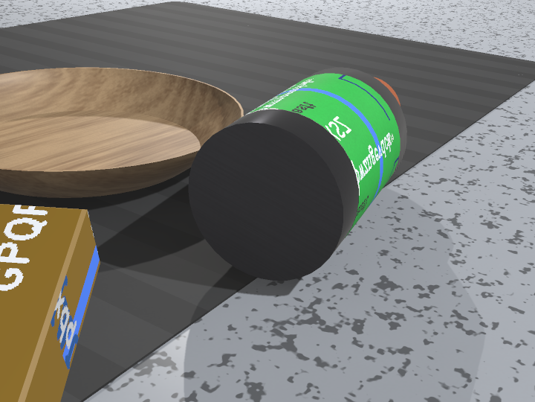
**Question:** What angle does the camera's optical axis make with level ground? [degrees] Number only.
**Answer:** 25

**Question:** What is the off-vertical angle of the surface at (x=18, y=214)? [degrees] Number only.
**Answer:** 68

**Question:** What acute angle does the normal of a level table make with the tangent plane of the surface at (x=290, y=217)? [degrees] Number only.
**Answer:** 0

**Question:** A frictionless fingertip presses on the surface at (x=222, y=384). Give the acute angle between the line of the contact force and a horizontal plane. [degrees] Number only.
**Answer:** 90

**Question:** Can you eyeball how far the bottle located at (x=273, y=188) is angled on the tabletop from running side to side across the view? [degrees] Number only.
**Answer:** 66

